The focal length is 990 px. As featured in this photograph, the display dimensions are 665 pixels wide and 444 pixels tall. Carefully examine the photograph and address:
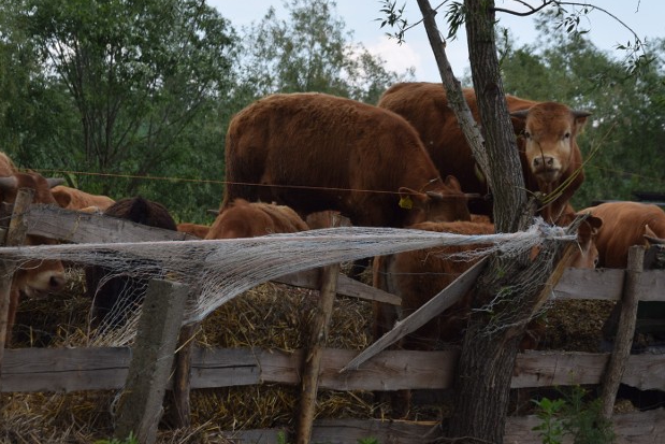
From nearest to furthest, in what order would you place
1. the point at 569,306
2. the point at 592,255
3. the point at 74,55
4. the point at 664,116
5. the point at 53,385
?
the point at 53,385 → the point at 569,306 → the point at 592,255 → the point at 74,55 → the point at 664,116

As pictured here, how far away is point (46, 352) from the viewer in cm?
572

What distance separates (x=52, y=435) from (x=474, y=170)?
692cm

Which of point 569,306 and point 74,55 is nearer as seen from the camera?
point 569,306

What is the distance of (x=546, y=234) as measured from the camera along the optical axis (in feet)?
22.8

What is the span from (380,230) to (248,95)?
21.2 meters

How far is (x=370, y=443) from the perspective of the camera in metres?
6.17

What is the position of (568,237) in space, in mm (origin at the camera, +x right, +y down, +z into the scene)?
(1655, 104, 7002)

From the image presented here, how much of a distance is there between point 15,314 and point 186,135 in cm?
1554

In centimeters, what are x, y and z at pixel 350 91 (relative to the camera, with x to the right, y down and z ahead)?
(72, -512, 3894)

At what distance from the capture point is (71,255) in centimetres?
559

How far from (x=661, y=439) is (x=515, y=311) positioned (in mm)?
2421

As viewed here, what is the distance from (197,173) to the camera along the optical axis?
22233 millimetres

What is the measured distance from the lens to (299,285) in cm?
684

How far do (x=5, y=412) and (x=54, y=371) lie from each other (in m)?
0.38

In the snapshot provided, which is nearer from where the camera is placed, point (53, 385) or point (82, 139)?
point (53, 385)

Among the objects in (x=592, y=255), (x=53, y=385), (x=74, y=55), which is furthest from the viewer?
(x=74, y=55)

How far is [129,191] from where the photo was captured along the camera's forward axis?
21.1 metres

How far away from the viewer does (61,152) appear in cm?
2209

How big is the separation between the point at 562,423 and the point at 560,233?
150cm

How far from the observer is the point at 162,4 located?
19.4 m

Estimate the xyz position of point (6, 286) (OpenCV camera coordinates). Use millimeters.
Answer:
(-1893, 375, 5706)

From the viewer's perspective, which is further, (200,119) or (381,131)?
(200,119)
